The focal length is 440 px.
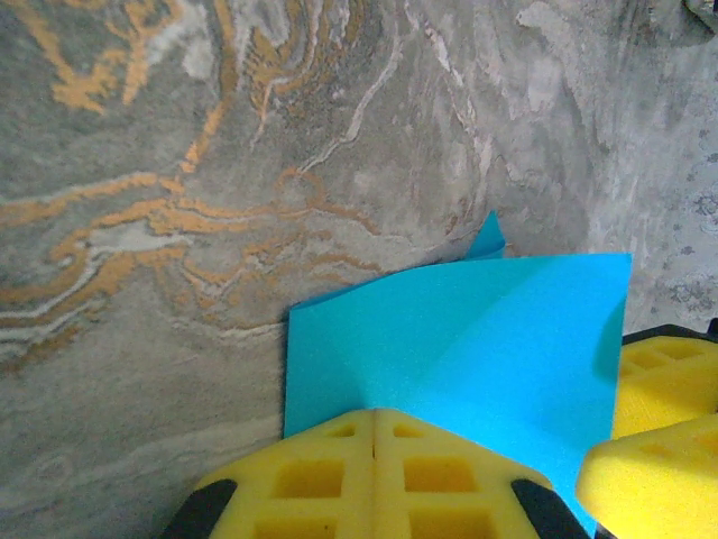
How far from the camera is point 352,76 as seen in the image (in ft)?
0.226

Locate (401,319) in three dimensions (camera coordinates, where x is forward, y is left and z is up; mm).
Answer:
(90, -7, -10)

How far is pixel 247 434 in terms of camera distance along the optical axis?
7.0 centimetres

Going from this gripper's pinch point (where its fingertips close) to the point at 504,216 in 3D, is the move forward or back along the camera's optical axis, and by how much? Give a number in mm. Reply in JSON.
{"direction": "forward", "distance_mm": 33}

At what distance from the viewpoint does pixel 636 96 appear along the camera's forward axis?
0.696ft

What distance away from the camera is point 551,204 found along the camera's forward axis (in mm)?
155

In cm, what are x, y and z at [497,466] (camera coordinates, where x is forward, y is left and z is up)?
(6.7, -2.0, -3.0)

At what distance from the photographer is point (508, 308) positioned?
0.105m

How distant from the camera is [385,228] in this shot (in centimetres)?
8.5

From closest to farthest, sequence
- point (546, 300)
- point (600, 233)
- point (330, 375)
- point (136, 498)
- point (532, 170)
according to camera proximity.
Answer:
point (136, 498), point (330, 375), point (546, 300), point (532, 170), point (600, 233)

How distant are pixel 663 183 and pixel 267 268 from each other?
0.384 metres

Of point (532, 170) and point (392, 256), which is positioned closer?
point (392, 256)

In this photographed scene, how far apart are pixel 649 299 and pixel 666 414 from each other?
16.32 inches

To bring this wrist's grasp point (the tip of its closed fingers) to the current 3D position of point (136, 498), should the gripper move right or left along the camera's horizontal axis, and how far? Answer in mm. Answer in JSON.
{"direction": "left", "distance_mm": 32}

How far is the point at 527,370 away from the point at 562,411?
0.018m

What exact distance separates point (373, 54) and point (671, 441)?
0.336 feet

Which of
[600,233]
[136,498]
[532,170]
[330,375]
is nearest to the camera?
[136,498]

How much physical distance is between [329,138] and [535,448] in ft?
0.316

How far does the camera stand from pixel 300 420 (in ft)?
0.255

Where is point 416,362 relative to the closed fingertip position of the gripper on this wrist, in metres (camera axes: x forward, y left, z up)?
(0.001, -0.010, 0.015)

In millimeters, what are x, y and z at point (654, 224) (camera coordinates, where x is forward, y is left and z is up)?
(363, -242, 38)

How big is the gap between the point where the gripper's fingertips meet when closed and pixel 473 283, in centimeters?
4.0

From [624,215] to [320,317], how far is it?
0.249m

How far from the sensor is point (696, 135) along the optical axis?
0.439 meters

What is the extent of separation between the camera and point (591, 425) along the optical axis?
0.391 ft

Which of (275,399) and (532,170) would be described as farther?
(532,170)

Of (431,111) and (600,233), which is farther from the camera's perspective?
(600,233)
